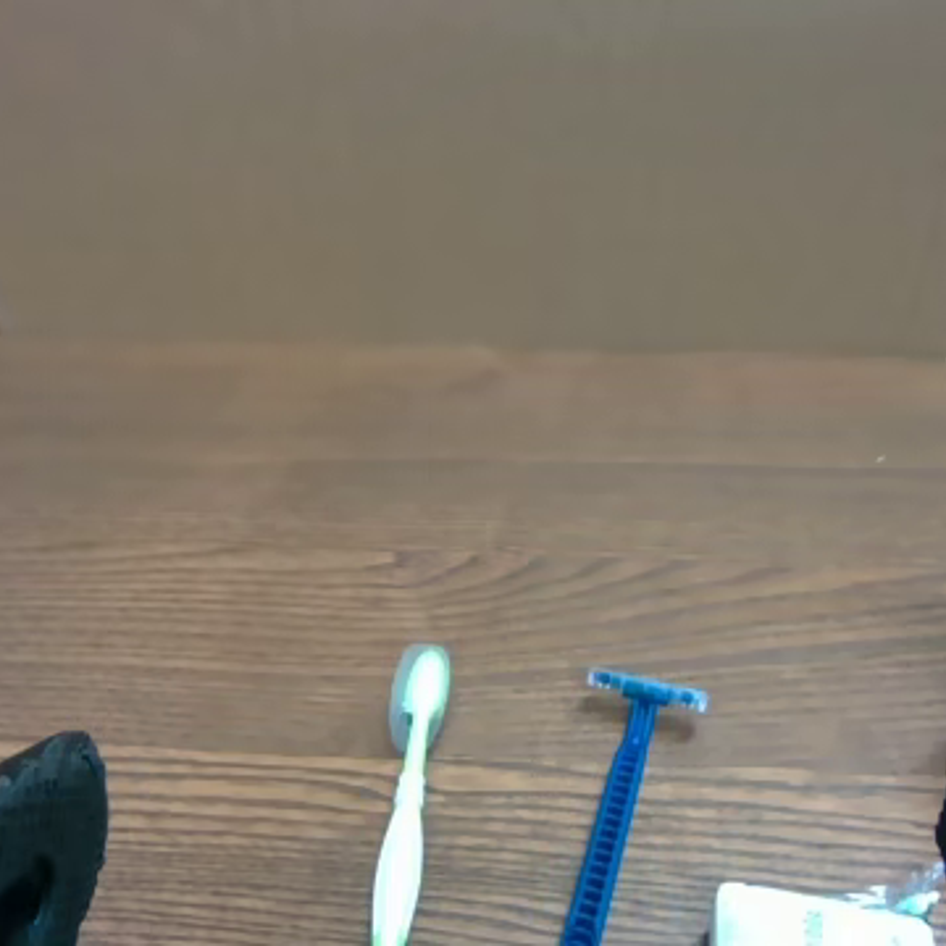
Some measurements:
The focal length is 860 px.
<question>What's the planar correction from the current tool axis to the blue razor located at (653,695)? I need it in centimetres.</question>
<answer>In the end effector's frame, pointing the fingers straight at the blue razor located at (653,695) calls for a shift of 4cm to the right and 14cm down.</answer>
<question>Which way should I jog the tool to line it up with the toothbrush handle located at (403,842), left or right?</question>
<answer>Left!</answer>
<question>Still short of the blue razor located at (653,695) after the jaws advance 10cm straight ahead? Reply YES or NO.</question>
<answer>YES</answer>
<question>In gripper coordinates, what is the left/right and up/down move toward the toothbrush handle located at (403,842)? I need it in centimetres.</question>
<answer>The gripper should go 4cm to the left and 14cm down.</answer>
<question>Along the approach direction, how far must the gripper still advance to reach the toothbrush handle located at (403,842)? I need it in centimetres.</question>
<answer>About 11cm.</answer>
